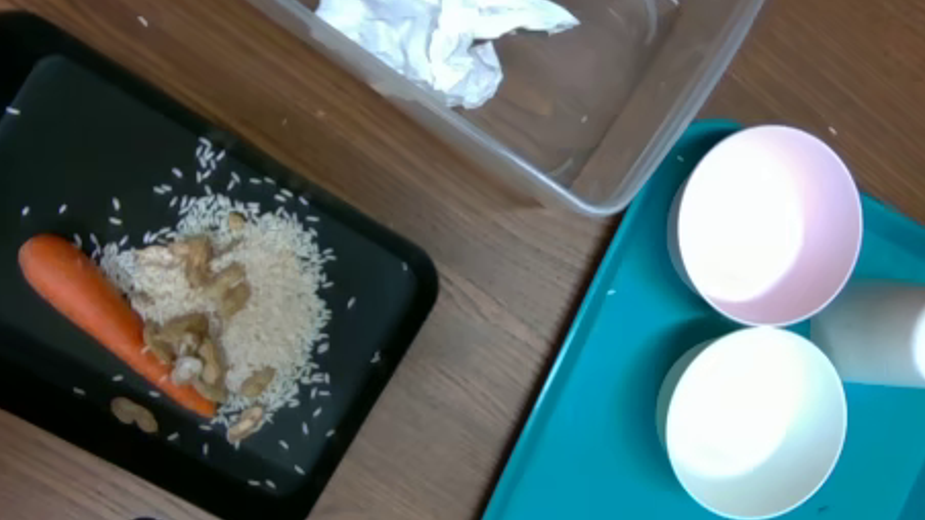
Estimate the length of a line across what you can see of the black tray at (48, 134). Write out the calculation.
Physical size: about 19.8 cm
Edges: (44, 426), (222, 132)
Size in pixels = sqrt((222 - 44)^2 + (426 - 132)^2) = 344 px
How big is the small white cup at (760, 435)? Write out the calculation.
Physical size: about 11.9 cm
Edges: (723, 336), (788, 510)
Size in pixels = sqrt((788 - 723)^2 + (510 - 336)^2) = 186 px
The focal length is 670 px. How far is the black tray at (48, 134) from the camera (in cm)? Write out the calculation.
Depth = focal length * physical size / size in pixels = 670 * 19.8 / 344 = 38.6 cm
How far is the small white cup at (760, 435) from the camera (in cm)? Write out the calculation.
Depth = focal length * physical size / size in pixels = 670 * 11.9 / 186 = 42.9 cm
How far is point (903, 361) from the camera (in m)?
0.391
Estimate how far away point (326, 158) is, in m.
0.399
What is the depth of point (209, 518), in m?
0.405
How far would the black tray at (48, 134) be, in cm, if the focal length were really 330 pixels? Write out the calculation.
Depth = focal length * physical size / size in pixels = 330 * 19.8 / 344 = 19.0 cm
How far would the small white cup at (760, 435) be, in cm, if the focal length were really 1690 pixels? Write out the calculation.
Depth = focal length * physical size / size in pixels = 1690 * 11.9 / 186 = 108.1 cm
